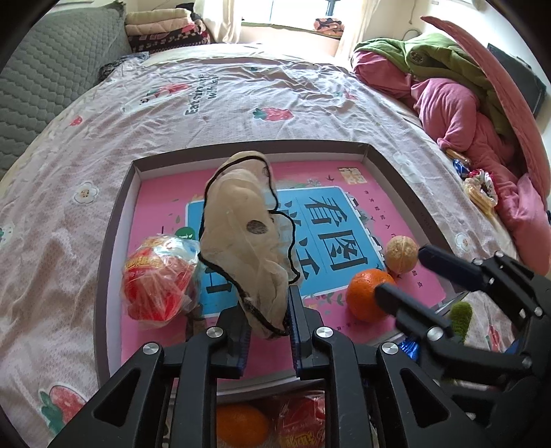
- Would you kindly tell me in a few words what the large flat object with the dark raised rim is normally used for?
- Holding or carrying items
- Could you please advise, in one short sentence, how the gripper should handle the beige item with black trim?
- Hold it gently but securely, since it looks soft and could slip or crumple.
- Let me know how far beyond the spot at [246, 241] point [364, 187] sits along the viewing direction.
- 14.5 centimetres
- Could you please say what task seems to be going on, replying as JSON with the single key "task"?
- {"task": "picking up or placing a beige item with black trim at the tray"}
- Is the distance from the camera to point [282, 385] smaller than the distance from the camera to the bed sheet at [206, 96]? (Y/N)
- Y
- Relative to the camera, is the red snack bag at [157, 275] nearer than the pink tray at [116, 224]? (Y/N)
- Y
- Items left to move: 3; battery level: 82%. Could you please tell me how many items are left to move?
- 3 items
